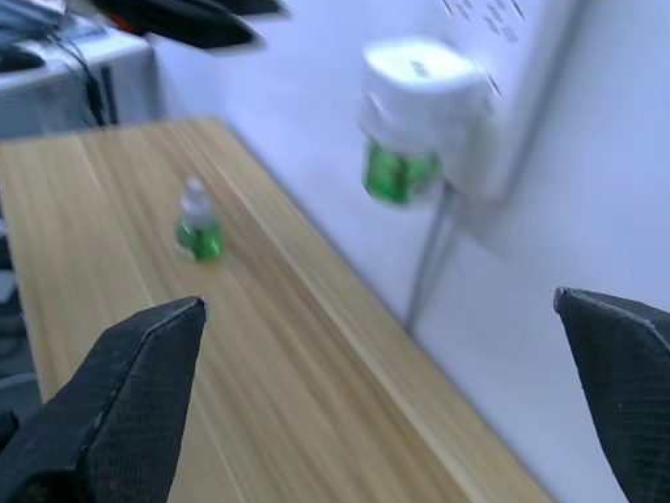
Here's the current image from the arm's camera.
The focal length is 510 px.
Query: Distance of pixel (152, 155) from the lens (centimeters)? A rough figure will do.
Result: The camera is 64cm from pixel (152, 155).
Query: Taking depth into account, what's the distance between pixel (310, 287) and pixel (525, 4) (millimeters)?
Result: I get 313mm.
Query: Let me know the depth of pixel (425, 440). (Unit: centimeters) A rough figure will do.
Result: Its depth is about 37cm.
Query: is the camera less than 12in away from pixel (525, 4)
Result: Yes.
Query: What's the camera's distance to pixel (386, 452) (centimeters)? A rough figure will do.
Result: That's 36cm.
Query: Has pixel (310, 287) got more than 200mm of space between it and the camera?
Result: Yes.
